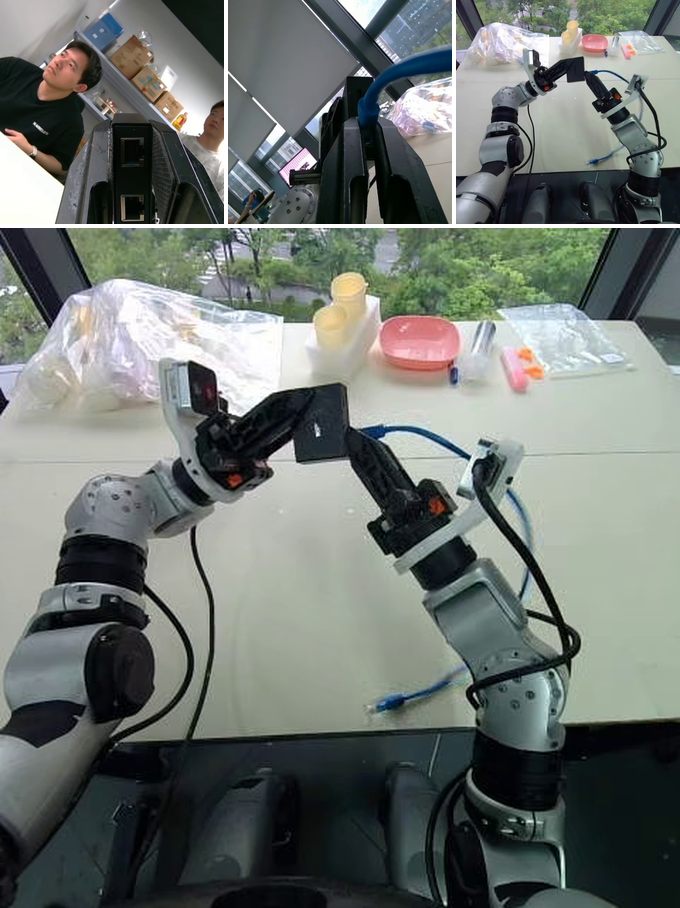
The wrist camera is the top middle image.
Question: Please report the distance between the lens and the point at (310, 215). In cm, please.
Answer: about 23.0 cm

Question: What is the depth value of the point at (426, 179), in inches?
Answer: about 2.3 in

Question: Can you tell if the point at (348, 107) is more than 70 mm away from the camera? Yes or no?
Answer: yes

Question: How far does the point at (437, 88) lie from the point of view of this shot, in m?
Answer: about 0.480 m

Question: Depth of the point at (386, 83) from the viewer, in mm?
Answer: about 59 mm

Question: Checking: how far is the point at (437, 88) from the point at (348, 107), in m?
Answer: about 0.438 m

